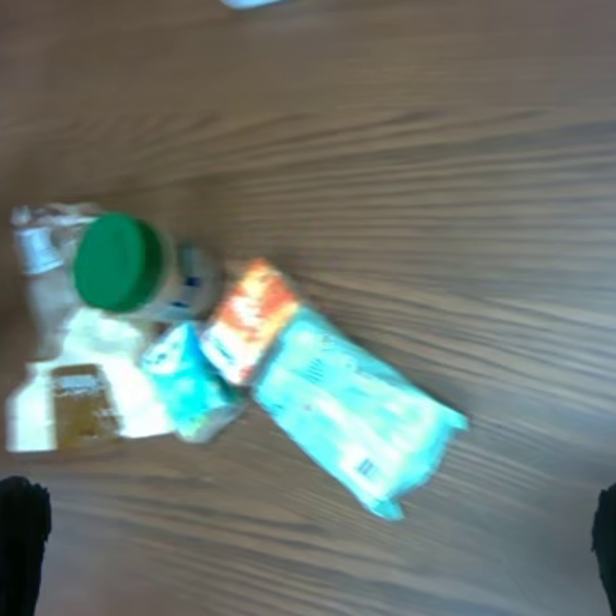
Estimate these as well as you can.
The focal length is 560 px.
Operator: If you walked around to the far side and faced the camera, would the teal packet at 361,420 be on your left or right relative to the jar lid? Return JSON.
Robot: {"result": "left"}
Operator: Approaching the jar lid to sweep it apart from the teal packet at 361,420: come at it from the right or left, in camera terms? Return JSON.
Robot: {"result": "right"}
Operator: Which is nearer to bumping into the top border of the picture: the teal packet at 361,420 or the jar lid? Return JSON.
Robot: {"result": "the jar lid"}
